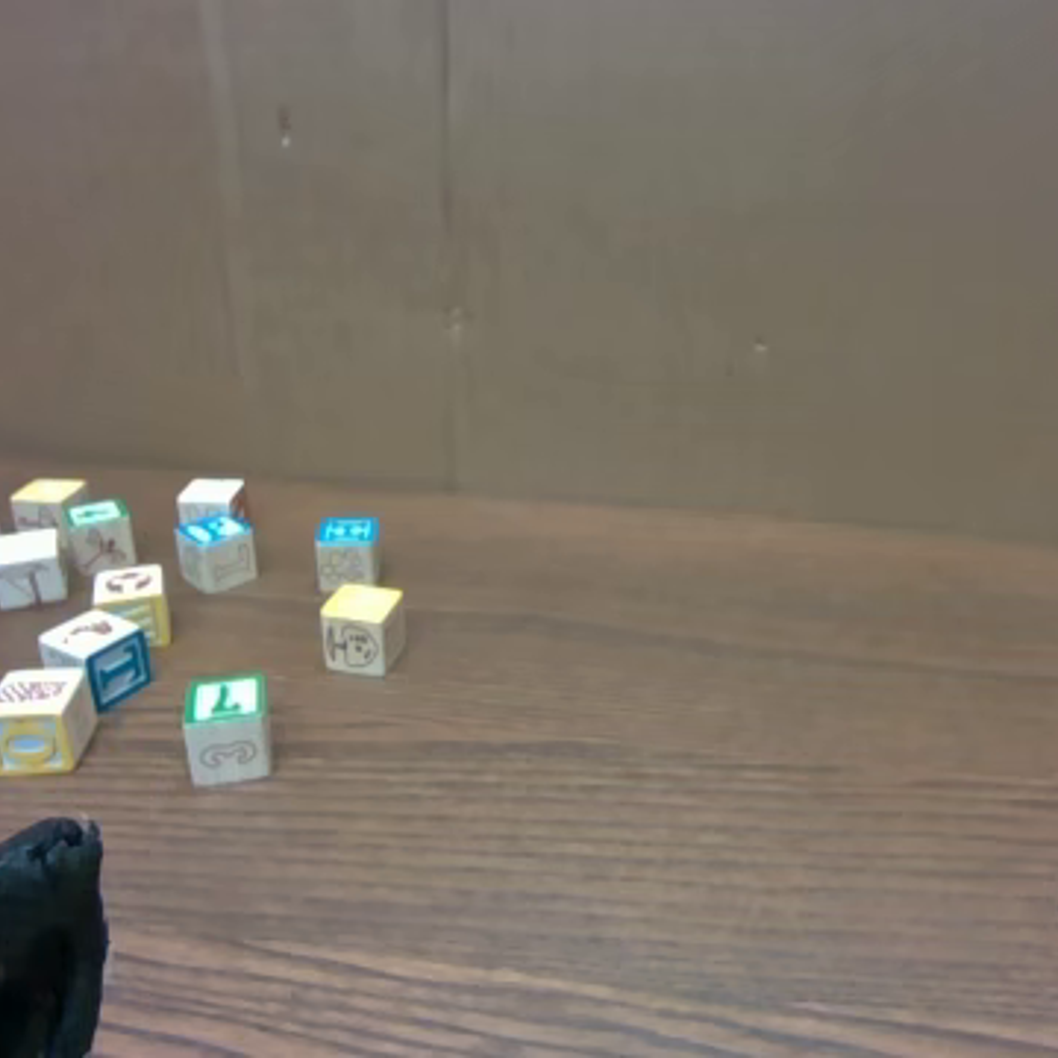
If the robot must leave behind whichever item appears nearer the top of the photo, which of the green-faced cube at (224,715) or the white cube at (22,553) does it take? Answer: the green-faced cube
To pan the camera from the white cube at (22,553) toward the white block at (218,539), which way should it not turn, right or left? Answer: left
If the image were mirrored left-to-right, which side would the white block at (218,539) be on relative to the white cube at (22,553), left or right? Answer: left
